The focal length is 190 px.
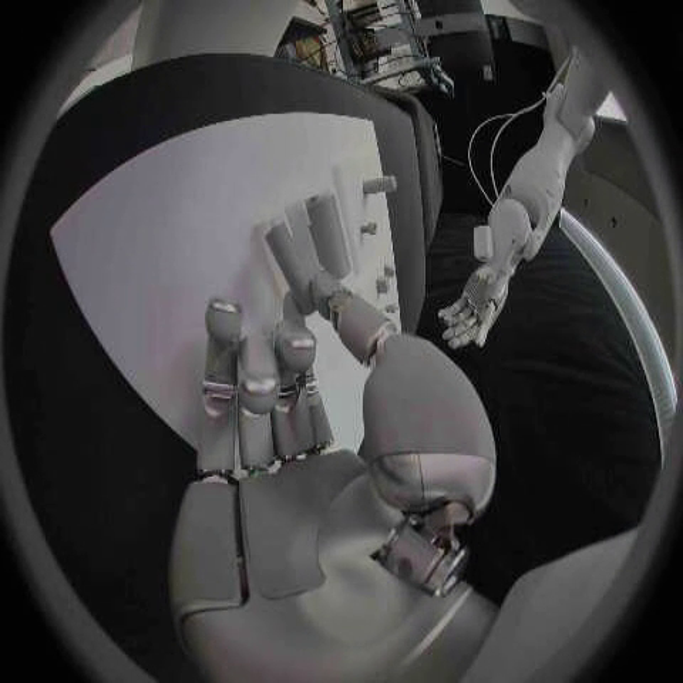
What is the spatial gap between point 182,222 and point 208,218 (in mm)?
16

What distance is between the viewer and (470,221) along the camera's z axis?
5.464 ft

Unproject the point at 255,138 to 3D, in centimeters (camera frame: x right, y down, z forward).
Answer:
(-5.7, -11.5, 10.0)

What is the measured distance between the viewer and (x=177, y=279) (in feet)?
0.266

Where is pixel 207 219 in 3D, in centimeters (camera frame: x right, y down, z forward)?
(-7.5, -5.7, 8.9)

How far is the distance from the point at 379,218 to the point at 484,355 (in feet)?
3.215

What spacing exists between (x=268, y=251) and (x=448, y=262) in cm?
166.8

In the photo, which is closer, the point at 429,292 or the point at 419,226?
the point at 419,226

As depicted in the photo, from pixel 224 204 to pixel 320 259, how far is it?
83 millimetres

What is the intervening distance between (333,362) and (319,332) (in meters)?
0.041

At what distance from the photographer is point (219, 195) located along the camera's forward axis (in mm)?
91

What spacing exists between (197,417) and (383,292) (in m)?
0.263

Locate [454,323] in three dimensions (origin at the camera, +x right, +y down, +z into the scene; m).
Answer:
(0.248, -0.029, 0.357)

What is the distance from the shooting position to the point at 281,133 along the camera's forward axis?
0.115m

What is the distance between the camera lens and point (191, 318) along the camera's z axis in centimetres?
9.1

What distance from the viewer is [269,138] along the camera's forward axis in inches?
4.26

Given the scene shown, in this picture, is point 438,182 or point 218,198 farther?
point 438,182

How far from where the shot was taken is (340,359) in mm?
229

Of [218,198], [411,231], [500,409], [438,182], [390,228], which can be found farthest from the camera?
[438,182]

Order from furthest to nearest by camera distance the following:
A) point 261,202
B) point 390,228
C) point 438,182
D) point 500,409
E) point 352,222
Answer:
point 438,182
point 500,409
point 390,228
point 352,222
point 261,202

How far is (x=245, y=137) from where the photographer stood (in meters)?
0.094

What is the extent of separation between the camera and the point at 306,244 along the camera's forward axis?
0.148 metres

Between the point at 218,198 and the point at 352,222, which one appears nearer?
the point at 218,198
